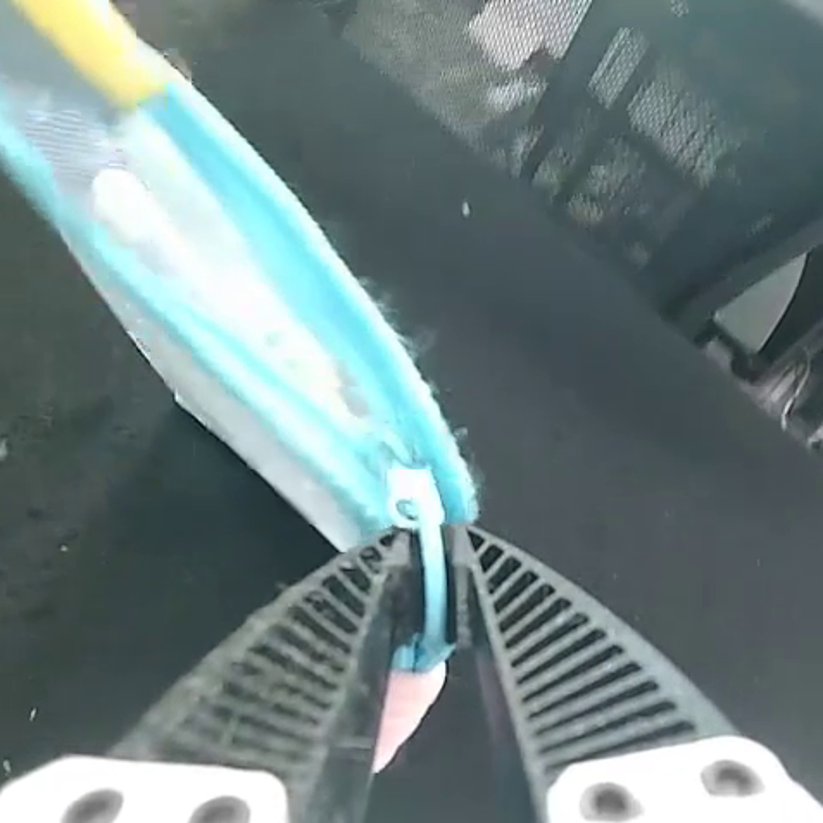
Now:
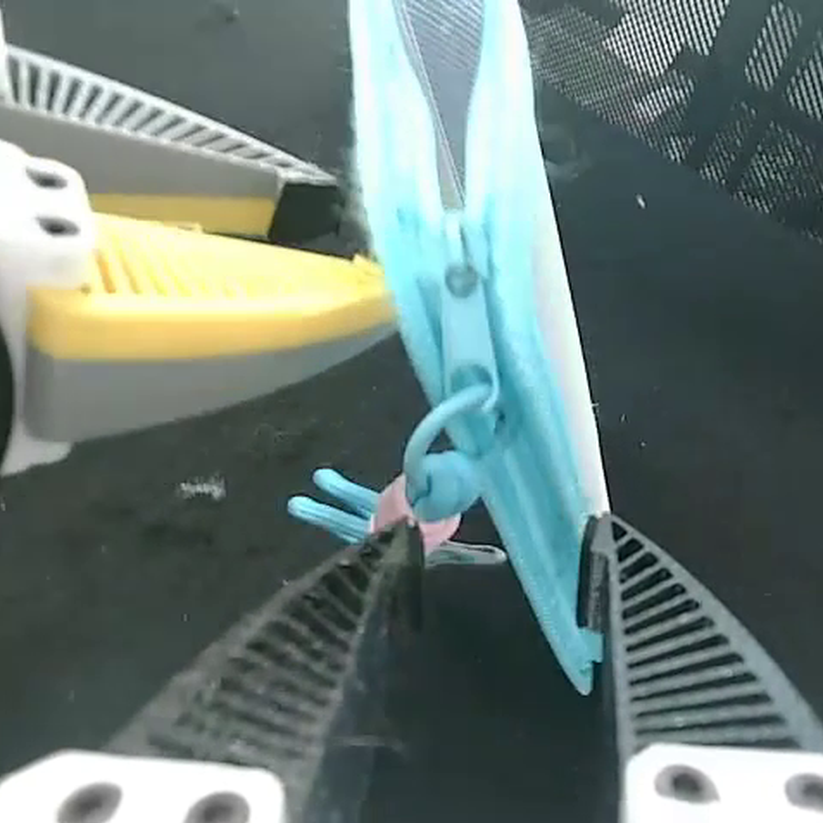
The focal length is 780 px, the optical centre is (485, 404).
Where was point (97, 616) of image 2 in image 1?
out of view
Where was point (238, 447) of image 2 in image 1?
[28, 405]
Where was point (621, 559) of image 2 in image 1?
on the gripper
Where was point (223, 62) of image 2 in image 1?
out of view
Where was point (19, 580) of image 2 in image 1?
out of view
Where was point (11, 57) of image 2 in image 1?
out of view
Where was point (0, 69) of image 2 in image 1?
out of view
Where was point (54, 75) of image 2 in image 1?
out of view
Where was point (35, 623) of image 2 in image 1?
out of view
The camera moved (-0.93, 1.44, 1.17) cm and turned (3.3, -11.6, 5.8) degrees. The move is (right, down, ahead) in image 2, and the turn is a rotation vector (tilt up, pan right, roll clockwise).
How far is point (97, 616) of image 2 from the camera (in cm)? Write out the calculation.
Same point in image 1: out of view, so can't triangulate
Depth by eye ≈ 25.3 cm
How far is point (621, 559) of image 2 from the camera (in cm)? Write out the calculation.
Same point in image 1: it moves with the camera, so can't triangulate
Depth by eye ≈ 11.9 cm
